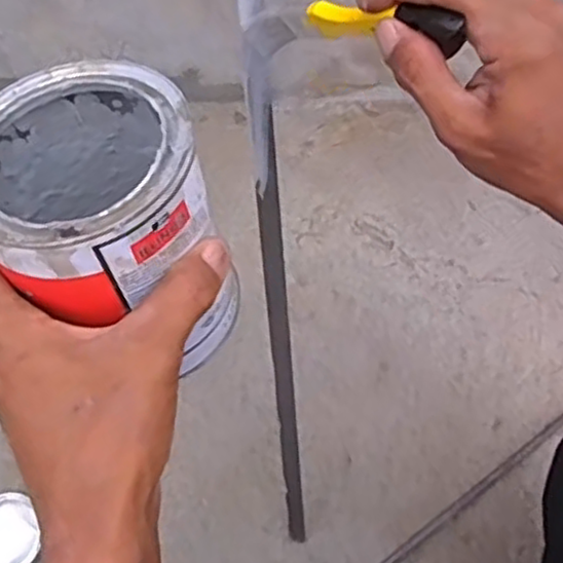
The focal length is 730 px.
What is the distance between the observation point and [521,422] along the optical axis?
87.1 cm

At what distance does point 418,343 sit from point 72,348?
0.687m

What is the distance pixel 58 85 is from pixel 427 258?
0.719 metres

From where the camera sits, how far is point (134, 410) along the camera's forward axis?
0.283 m

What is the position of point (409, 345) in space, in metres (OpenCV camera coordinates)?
(0.162, 0.081, 0.925)

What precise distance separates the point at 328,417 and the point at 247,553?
17.8 centimetres

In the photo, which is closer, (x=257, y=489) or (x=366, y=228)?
(x=257, y=489)

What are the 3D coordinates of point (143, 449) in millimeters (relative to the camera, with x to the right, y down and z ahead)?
(-53, 64, 280)

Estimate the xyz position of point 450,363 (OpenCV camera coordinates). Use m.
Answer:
(0.212, 0.102, 0.915)

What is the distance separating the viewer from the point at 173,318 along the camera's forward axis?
298mm

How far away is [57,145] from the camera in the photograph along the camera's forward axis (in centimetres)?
36.3

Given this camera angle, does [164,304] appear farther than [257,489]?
No

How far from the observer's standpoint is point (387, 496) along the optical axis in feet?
2.763

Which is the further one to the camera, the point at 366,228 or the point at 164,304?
the point at 366,228

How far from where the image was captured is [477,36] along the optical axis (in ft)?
1.028

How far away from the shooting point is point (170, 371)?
11.53 inches

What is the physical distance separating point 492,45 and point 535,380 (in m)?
0.663

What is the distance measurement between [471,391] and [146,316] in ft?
2.207

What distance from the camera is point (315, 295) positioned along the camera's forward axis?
95.7 cm

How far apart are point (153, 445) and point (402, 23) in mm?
219

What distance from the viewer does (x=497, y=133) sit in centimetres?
32.3

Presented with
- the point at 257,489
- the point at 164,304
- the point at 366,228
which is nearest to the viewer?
the point at 164,304

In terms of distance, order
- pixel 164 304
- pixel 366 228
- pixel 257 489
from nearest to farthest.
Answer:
1. pixel 164 304
2. pixel 257 489
3. pixel 366 228
